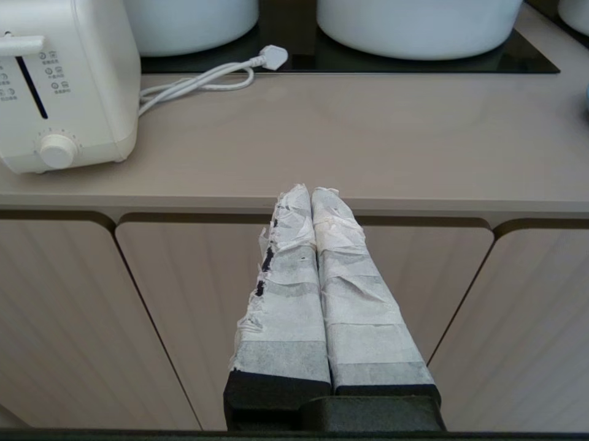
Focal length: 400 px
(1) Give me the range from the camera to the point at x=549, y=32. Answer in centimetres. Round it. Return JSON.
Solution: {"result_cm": 69}
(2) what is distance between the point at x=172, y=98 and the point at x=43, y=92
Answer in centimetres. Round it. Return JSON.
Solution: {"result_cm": 21}
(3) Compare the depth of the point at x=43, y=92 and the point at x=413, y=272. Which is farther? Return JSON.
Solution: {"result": "point at x=413, y=272"}
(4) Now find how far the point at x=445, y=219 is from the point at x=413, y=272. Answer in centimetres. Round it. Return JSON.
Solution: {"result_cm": 8}
